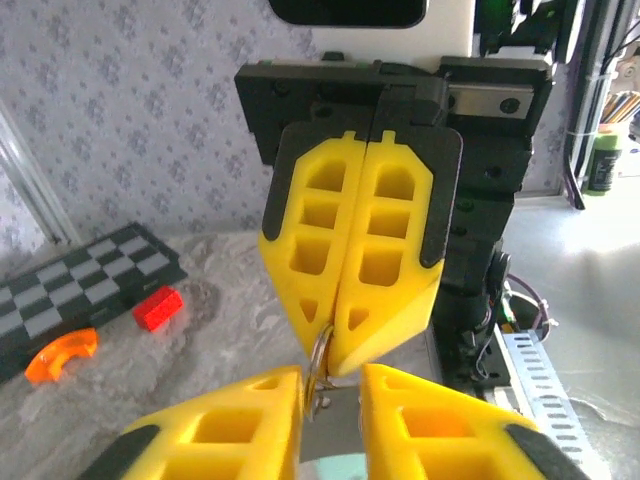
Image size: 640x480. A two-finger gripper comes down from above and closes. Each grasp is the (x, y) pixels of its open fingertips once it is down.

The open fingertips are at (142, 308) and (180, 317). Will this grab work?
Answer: Yes

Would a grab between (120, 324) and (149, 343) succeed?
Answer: No

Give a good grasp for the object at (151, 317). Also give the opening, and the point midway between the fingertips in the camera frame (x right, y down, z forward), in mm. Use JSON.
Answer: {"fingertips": [[137, 336], [186, 294]], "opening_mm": 90, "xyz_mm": [-230, 105, 557]}

